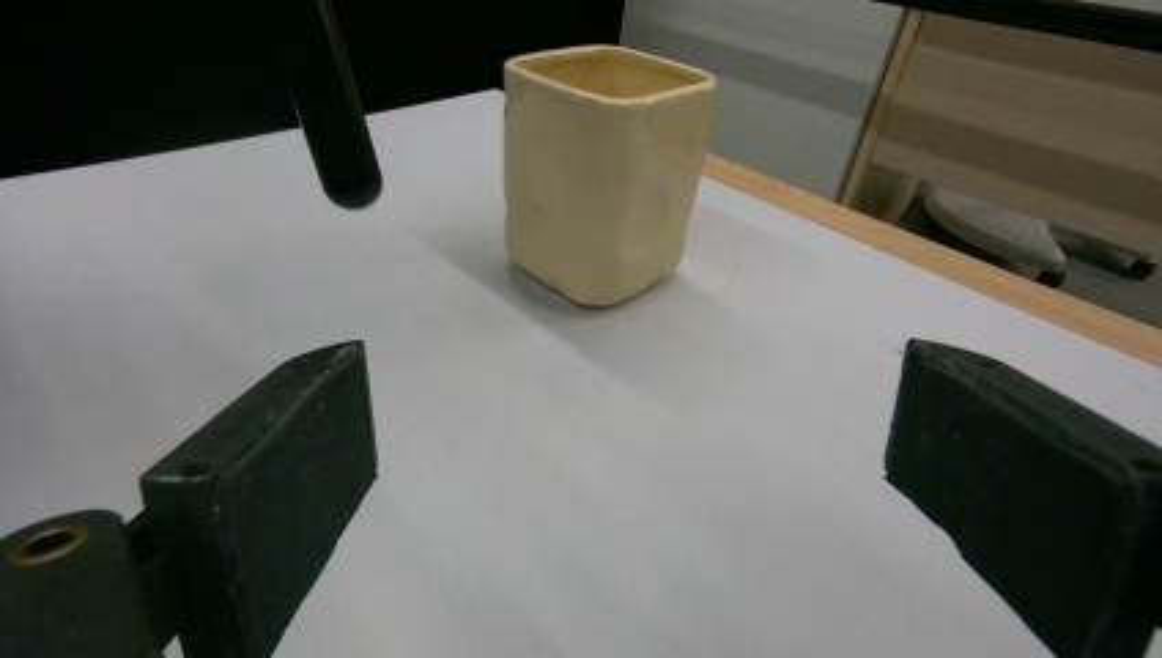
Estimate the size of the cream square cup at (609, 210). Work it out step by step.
True size ≈ 13.9 cm
Edges: (609, 47), (609, 305)
Size in the image = 305 - 47 = 258 px
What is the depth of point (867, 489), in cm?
23.4
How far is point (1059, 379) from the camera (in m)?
0.30
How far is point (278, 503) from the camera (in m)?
0.07
